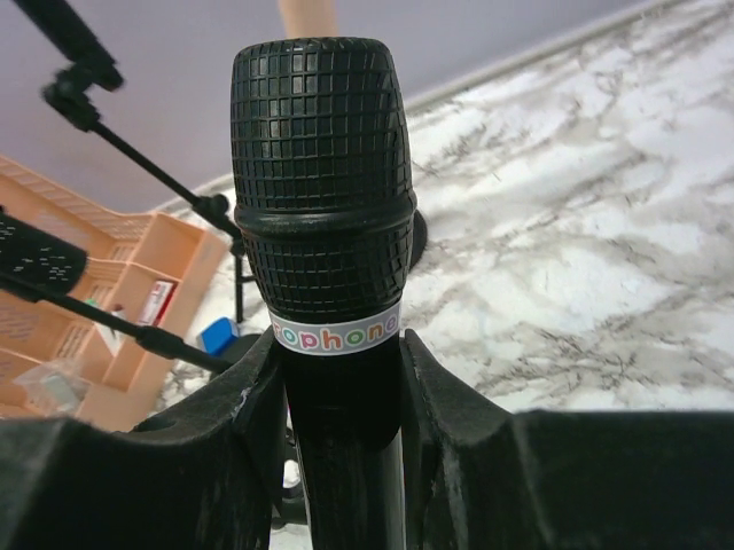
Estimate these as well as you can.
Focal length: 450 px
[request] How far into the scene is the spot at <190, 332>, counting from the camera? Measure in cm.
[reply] 62.5
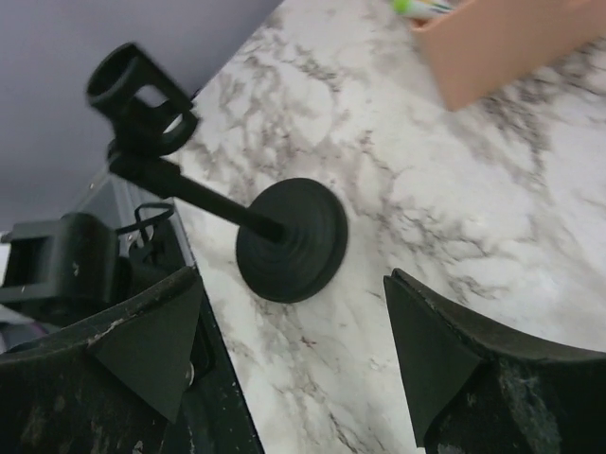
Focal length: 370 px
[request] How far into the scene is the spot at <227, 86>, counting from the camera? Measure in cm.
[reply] 46.5
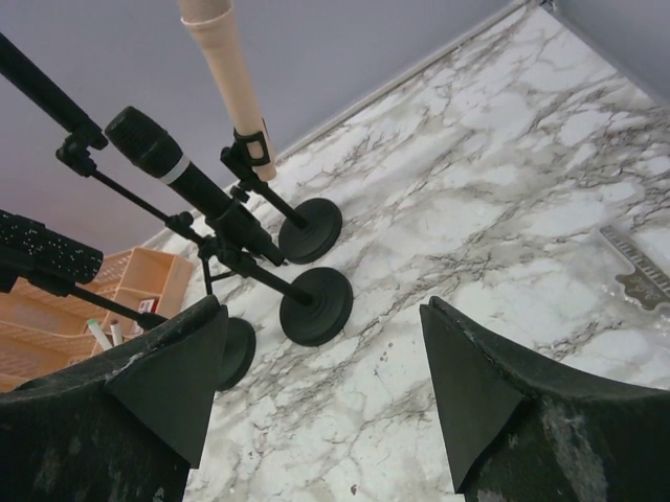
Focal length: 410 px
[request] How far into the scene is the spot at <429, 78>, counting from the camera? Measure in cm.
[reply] 66.8
